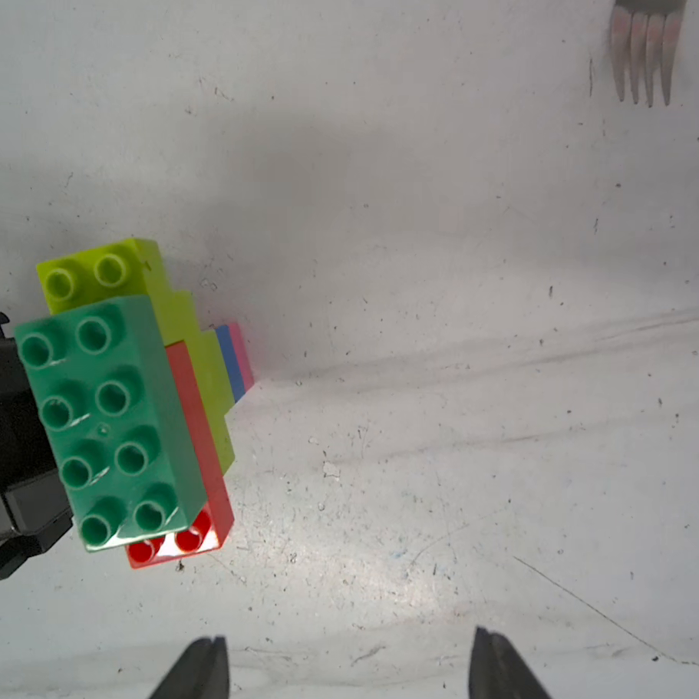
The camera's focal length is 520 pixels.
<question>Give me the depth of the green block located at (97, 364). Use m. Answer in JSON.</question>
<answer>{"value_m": 0.144}</answer>
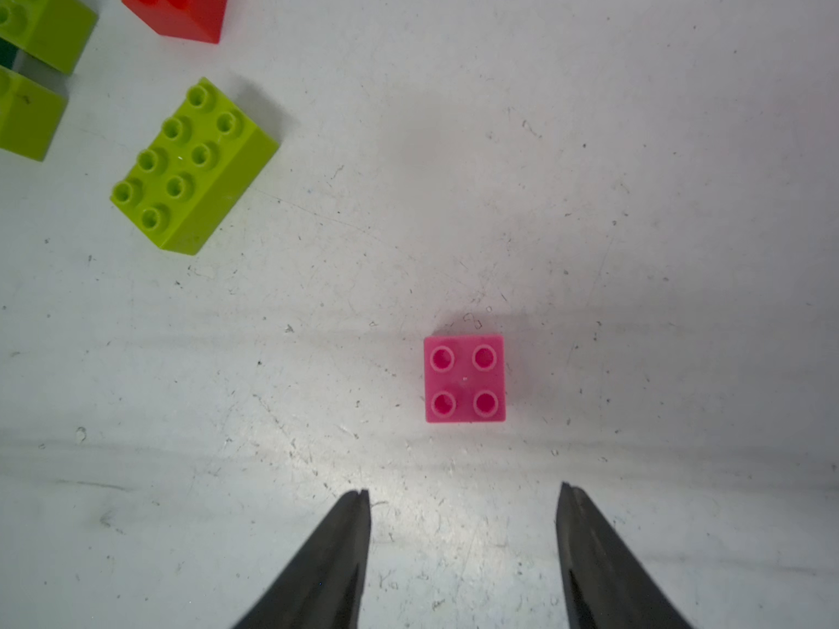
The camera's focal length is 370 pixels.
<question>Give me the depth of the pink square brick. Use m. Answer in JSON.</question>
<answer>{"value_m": 0.146}</answer>
